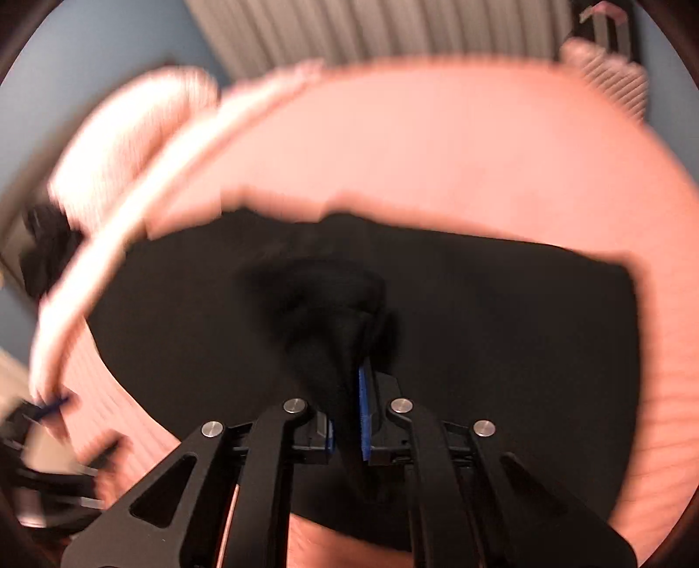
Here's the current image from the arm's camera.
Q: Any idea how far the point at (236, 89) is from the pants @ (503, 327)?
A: 67.1 inches
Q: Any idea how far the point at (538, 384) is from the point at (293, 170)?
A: 15.3 inches
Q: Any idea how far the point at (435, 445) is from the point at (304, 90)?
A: 41.4 inches
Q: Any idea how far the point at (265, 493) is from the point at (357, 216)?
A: 9.6 inches
